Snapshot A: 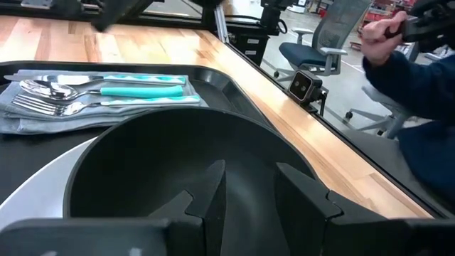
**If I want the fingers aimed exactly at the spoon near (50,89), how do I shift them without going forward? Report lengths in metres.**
left 0.20, up 0.01

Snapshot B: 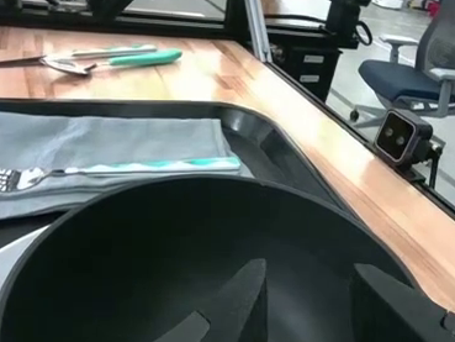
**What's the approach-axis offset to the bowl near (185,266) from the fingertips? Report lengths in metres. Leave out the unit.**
0.09

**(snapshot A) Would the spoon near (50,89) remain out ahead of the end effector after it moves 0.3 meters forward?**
no

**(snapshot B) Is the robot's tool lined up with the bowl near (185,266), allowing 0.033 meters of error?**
no

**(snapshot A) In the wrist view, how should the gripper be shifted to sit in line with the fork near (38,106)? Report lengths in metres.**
left 0.20, up 0.00

